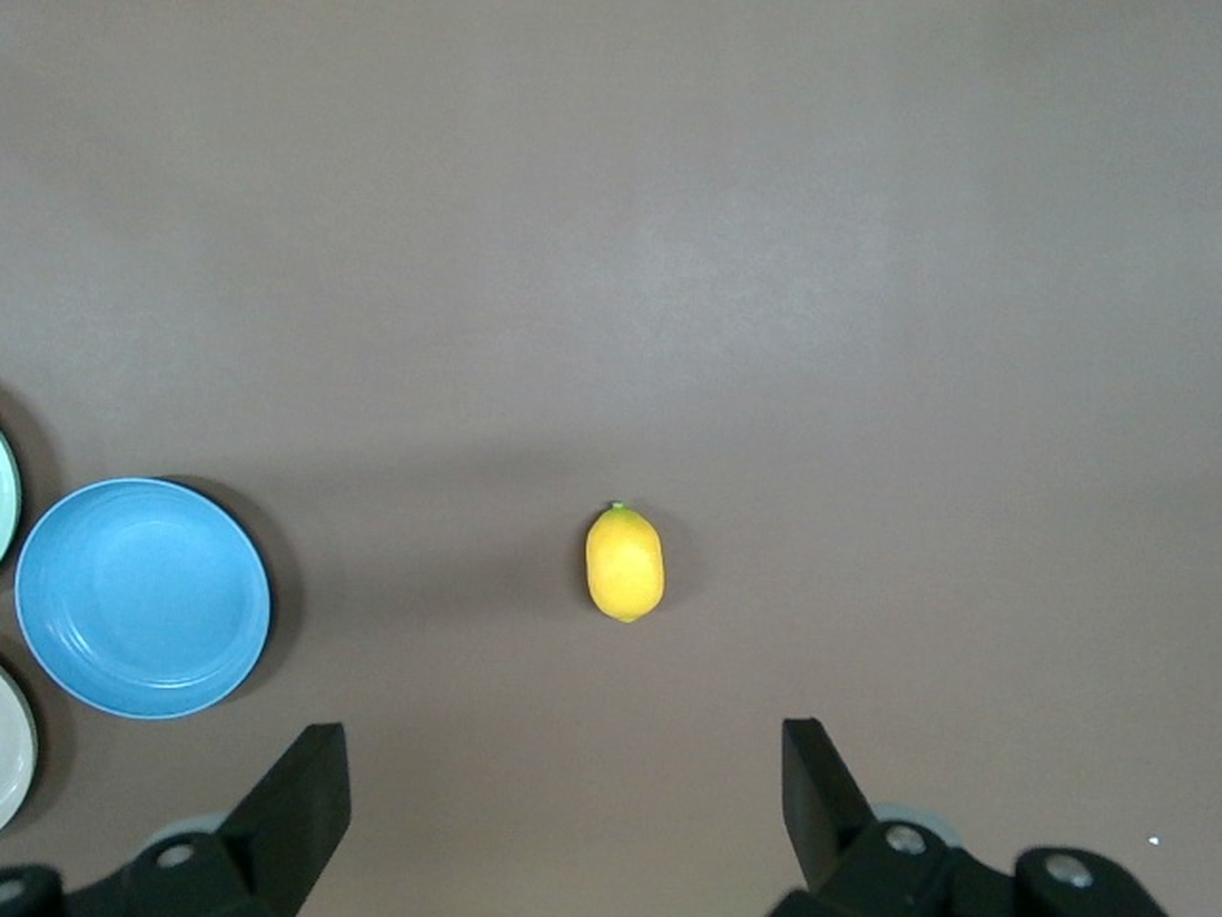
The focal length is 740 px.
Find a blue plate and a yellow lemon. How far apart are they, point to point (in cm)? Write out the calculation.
Blue plate: pixel (144, 598), depth ≈ 59.9 cm
Yellow lemon: pixel (625, 562), depth ≈ 54.9 cm
Difference across the image ≈ 39.4 cm
Depth difference = 59.9 − 54.9 = 5.0 cm
Straight-line distance = √(difference across the image² + depth difference²) = √(39.4² + 5.0²) = 39.7 cm
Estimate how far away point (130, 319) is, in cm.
57.9
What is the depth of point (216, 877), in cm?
9.8
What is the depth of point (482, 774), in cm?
63.3
